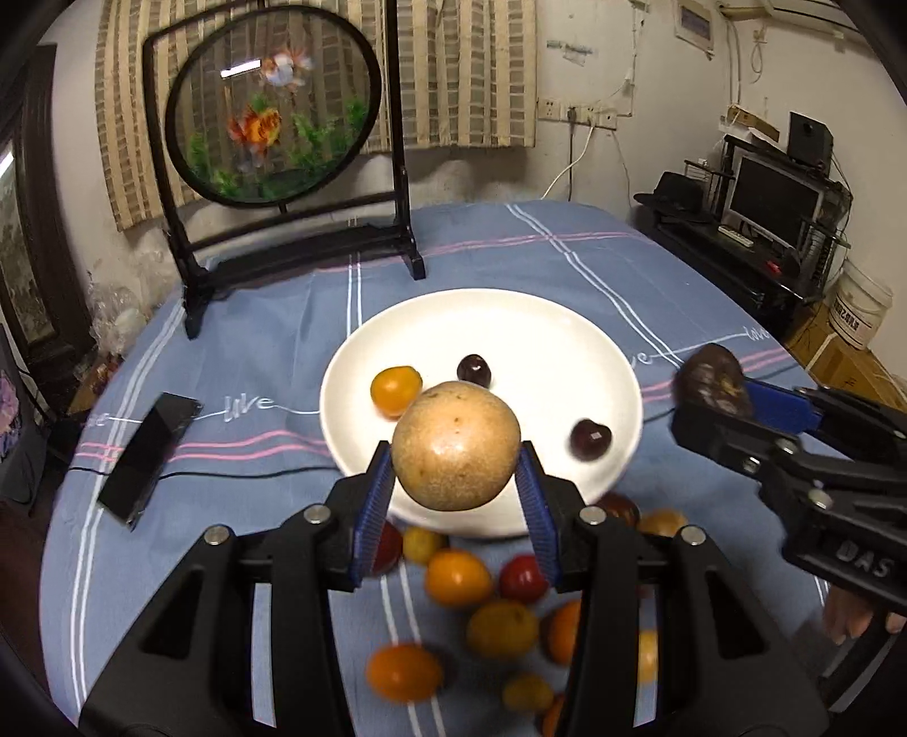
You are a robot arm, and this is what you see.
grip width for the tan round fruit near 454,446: 3.9 centimeters
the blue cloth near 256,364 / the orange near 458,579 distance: 29.0 centimeters
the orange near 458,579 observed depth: 16.0 centimeters
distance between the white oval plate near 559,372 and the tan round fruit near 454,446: 22.7 centimeters
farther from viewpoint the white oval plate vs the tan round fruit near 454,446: the white oval plate
